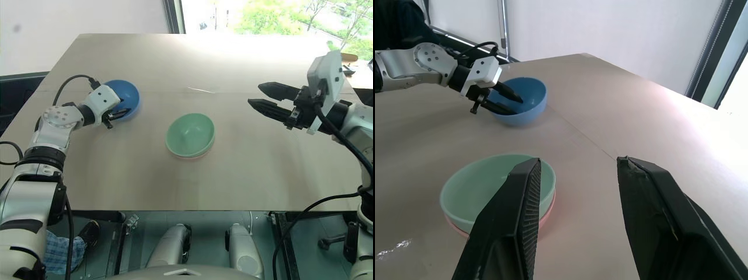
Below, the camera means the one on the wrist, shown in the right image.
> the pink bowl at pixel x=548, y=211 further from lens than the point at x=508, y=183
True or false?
True
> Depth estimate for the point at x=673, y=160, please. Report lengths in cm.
42.2cm
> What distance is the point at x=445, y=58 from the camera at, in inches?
15.2in
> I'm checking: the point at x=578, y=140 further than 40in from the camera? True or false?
False
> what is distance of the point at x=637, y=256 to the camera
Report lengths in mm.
75mm
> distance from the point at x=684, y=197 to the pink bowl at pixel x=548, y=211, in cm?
24.3cm
